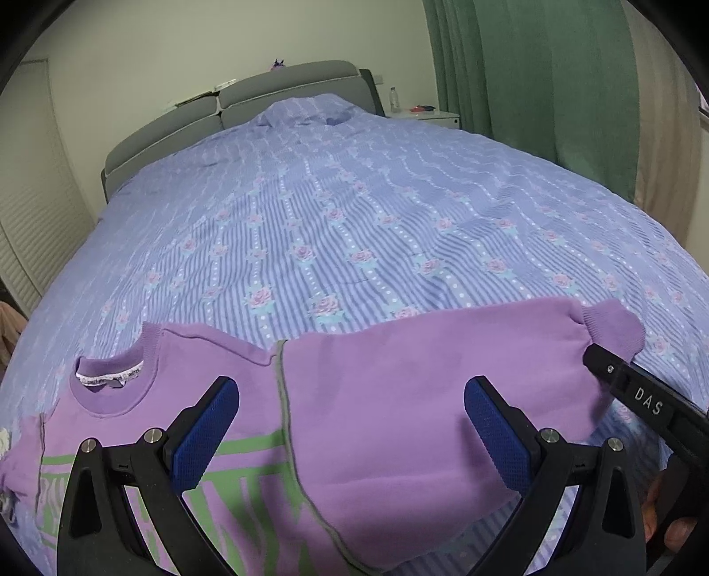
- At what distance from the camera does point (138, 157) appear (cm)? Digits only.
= 104.7
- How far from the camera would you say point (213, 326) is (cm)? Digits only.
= 20.7
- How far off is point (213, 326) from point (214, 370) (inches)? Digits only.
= 2.2
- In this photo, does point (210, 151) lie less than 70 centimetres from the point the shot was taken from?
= no
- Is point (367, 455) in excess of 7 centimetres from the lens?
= yes
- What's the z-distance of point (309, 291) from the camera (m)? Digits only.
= 0.221
